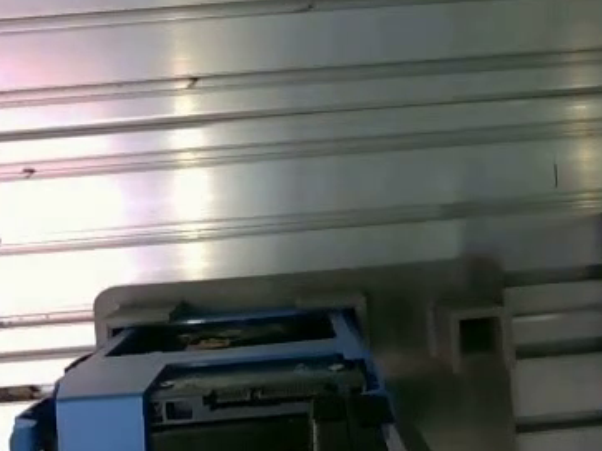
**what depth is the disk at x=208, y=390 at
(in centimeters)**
Approximately 21.0 centimeters.

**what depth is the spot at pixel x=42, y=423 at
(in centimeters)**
Approximately 20.4 centimeters.

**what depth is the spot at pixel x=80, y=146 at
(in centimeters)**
Approximately 35.9 centimeters.

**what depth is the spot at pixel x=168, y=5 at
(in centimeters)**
Approximately 35.6 centimeters.

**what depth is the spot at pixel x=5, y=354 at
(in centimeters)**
Approximately 36.4 centimeters.

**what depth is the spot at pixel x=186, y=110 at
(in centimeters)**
Approximately 35.9 centimeters.

